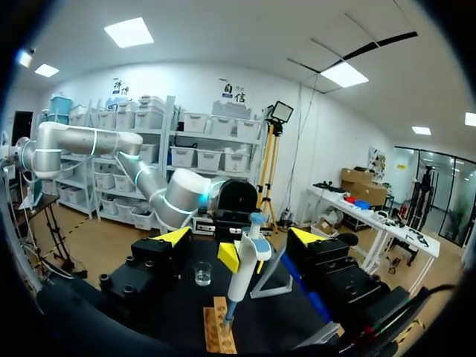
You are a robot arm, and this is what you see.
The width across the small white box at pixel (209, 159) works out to 24 centimetres.
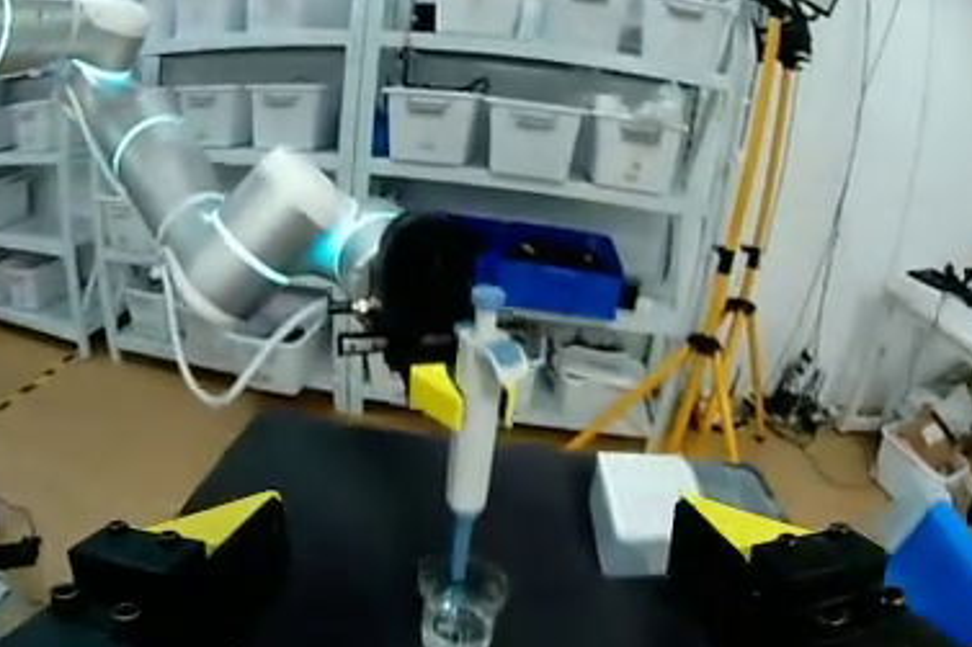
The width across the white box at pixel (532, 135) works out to 24 centimetres.
